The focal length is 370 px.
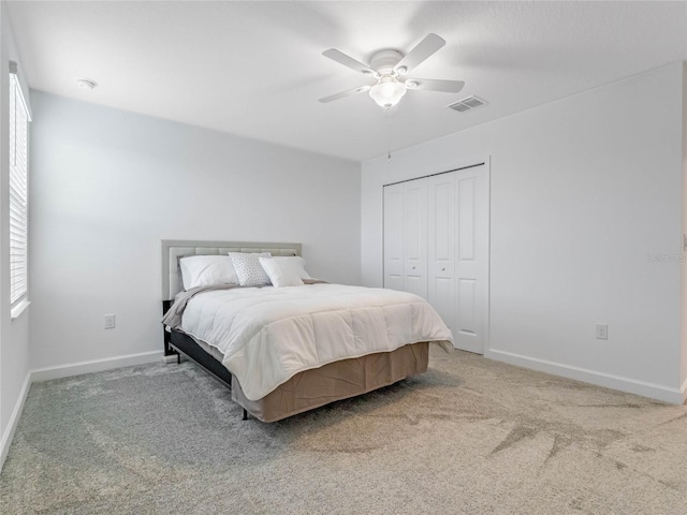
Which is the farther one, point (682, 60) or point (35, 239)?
point (35, 239)

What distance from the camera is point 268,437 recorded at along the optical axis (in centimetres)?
208

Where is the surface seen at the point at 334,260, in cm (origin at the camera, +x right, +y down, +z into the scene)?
(-13, 4, 504)

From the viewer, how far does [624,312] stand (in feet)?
9.23

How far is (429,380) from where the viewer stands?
3.02 meters

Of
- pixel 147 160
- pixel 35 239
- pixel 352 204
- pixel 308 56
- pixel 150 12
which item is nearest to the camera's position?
pixel 150 12

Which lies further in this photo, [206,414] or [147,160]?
[147,160]

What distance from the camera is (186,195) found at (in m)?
3.77

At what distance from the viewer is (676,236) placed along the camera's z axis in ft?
8.43

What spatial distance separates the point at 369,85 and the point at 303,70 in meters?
0.49

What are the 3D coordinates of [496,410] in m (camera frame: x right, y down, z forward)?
(1.01, 1.01, 2.43)

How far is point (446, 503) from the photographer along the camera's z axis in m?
1.53

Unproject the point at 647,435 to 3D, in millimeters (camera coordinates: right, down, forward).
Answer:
(1741, 1016, 2100)

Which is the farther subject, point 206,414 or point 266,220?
point 266,220

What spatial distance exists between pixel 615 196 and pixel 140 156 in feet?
13.6

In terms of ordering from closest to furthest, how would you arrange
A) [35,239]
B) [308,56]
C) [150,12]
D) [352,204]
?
[150,12] → [308,56] → [35,239] → [352,204]

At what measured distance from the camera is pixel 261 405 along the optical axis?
206cm

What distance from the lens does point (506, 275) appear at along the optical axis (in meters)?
3.58

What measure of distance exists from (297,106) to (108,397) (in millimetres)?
2780

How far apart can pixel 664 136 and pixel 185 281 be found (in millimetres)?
4078

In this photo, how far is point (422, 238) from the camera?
449 centimetres

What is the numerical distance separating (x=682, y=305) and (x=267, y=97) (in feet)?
11.5

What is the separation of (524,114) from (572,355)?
7.22ft
